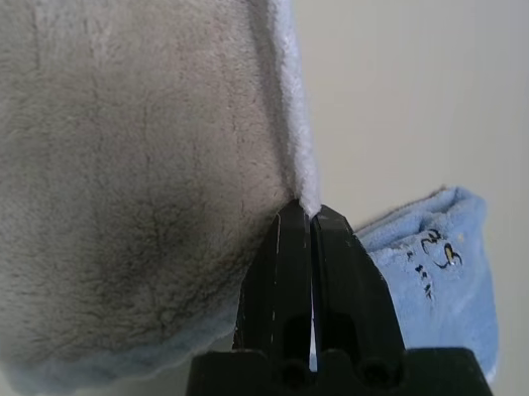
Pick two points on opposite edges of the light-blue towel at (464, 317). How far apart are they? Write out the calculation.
Real size: about 12.0 cm
Edges: (413, 202), (492, 380)
Size in pixels = sqrt((492 - 413)^2 + (380 - 202)^2) = 195 px
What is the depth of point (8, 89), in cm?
10.5
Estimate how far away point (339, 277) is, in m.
0.094
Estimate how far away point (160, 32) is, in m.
0.122
